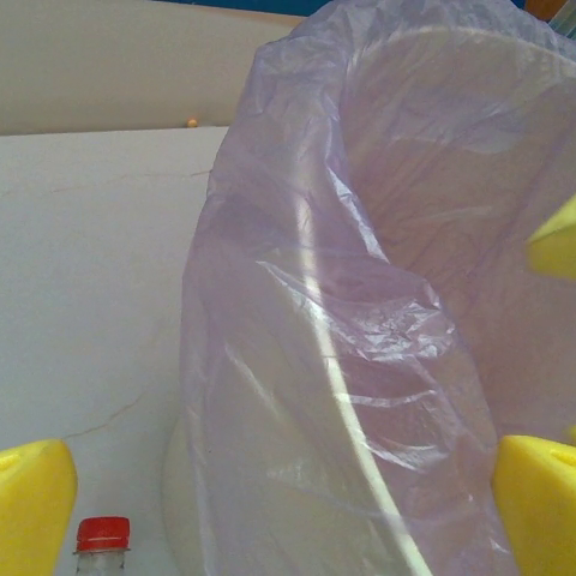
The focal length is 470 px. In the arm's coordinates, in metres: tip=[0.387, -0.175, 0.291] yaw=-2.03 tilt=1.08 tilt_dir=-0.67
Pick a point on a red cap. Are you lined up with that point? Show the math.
Red cap: pixel (103, 534)
Spot straight below the gripper: (282, 463)
Error right in the image ~ -0.022 m
Error up in the image ~ 0.010 m (as if seen from straight overhead; perspective puts the point's pixel below the landing spot)
Image right, in the arm's axes = (cos(yaw), sin(yaw)) = (cos(-2.03), sin(-2.03)) = (-0.443, -0.896)
Image up, in the arm's axes = (-sin(yaw), cos(yaw)) = (0.896, -0.443)
Move = error right * image right + error up * image up = -0.022 * (-0.443, -0.896) + 0.010 * (0.896, -0.443) = (0.019, 0.015) m
Target = tip + move = (0.387, -0.175) + (0.019, 0.015) = (0.406, -0.160) m
Distance to move = sqrt(0.019**2 + 0.015**2) = 0.024 m
Lined up (within 0.02 m)? 0.024 >= 0.02, so no
